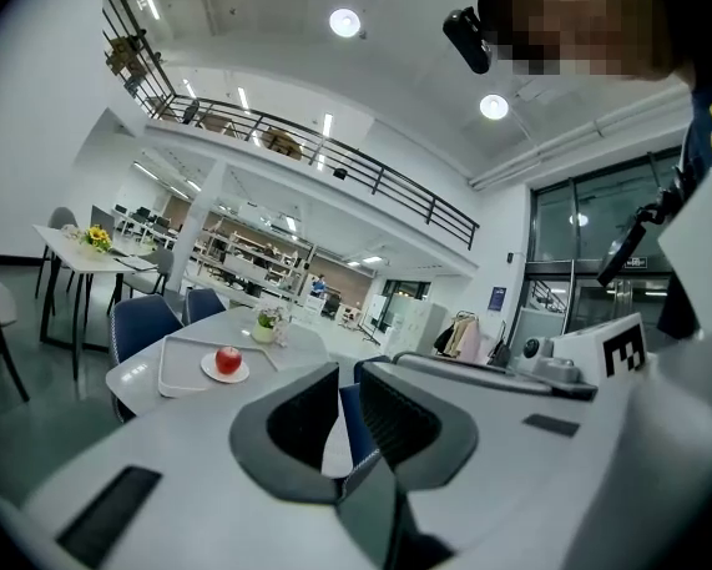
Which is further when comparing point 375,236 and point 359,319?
point 359,319

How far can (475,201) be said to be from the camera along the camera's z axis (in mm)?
4310

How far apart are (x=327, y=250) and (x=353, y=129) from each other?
3924 mm

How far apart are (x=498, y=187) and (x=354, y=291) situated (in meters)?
5.422

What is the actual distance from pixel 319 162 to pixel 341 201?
0.938 meters

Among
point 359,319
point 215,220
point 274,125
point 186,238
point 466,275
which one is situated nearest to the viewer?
point 186,238

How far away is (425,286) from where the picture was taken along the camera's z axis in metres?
5.891

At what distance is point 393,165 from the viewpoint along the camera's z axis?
3.675m

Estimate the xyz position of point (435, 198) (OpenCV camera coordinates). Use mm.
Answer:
(1833, -1940, 3880)

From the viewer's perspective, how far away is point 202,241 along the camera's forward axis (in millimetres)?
3127

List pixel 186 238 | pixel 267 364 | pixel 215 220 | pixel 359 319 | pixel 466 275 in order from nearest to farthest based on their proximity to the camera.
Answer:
pixel 267 364, pixel 186 238, pixel 215 220, pixel 466 275, pixel 359 319

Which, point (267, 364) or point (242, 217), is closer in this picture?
point (267, 364)

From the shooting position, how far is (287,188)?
3072 millimetres

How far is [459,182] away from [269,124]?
15.341 ft

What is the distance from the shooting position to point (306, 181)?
2976 millimetres

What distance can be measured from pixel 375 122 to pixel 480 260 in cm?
405.1

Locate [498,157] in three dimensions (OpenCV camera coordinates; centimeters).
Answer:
(357.5, -309.4, 349.0)

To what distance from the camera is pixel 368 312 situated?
6.702 meters

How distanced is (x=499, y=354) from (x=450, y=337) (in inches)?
40.38

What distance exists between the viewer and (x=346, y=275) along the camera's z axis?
6.654 meters

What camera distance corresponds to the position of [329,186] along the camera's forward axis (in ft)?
9.986

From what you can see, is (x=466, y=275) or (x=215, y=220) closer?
(x=215, y=220)

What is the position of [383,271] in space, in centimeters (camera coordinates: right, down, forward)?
(98.9, -49.1, 672.7)
